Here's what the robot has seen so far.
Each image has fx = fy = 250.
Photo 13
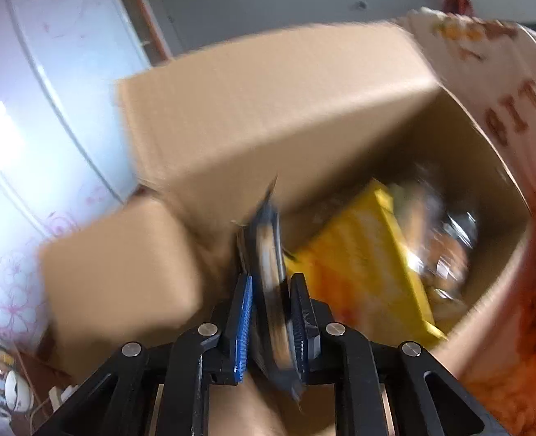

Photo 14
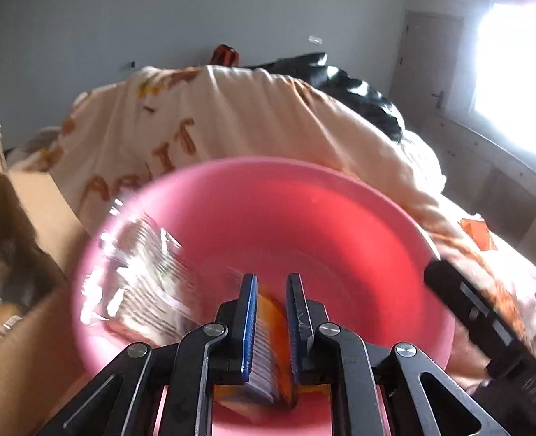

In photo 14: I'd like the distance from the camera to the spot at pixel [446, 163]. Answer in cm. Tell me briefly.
Maybe 203.4 centimeters.
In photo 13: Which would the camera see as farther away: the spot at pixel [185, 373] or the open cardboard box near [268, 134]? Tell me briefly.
The open cardboard box near [268, 134] is the farther one.
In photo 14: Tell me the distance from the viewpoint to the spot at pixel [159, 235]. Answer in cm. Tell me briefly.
Roughly 23.6 centimeters from the viewpoint.
